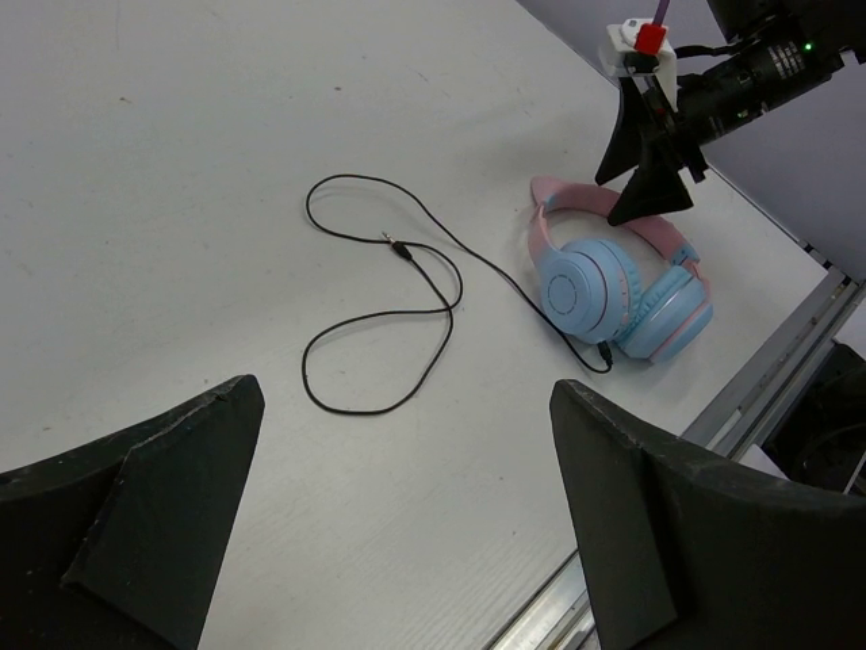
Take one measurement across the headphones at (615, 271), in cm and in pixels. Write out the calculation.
True size ~ 15.9 cm
Edge pixels: (529, 244), (709, 302)
Size in pixels = sqrt((709 - 529)**2 + (302 - 244)**2) = 189 px
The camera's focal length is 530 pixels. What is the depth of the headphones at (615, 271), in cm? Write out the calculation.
Distance = focal length * true size / size in pixels = 530 * 15.9 / 189 = 44.6 cm
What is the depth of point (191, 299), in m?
0.390
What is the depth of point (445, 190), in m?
0.527
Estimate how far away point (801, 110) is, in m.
0.643
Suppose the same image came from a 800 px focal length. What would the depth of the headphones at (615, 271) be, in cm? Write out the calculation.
Distance = focal length * true size / size in pixels = 800 * 15.9 / 189 = 67.3 cm
